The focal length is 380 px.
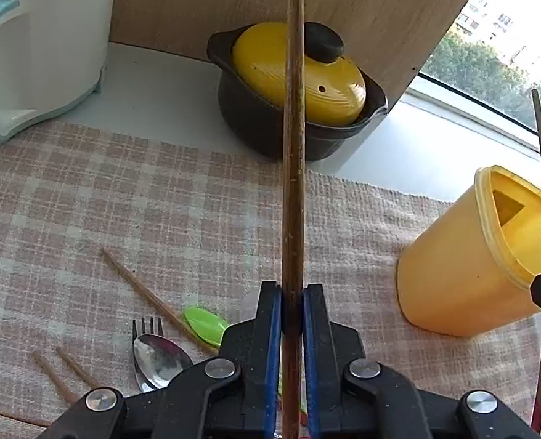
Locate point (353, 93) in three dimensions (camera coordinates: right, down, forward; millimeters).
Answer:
(81, -123, 352)

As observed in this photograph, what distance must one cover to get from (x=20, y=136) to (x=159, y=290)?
195 millimetres

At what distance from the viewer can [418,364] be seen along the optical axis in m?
0.321

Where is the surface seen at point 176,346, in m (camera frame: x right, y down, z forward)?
(-0.066, 0.089, 0.252)

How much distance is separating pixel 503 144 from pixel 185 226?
665 mm

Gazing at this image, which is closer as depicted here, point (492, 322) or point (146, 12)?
point (492, 322)

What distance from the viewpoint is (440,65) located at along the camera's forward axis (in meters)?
0.579

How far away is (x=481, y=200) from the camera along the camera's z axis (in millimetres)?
258

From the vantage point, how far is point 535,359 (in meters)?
0.377

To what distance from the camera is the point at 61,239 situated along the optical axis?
0.867 ft

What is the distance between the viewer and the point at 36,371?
8.21 inches

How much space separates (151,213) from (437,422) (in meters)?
0.276

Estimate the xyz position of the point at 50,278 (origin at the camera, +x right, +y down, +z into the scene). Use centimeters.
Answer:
(-16.2, 4.5, 24.6)

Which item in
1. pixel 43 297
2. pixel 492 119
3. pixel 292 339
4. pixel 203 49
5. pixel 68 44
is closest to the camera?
pixel 292 339

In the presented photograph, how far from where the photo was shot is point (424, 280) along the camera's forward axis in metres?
0.318

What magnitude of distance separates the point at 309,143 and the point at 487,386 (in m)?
0.321

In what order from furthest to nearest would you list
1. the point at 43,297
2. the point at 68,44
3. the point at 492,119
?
the point at 492,119 > the point at 68,44 > the point at 43,297

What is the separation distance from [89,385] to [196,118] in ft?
0.903

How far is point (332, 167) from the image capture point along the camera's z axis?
0.418 meters

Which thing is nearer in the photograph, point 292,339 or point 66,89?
point 292,339

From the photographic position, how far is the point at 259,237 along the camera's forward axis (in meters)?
0.332

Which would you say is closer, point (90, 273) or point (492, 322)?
point (90, 273)

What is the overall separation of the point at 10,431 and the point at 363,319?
0.300 m
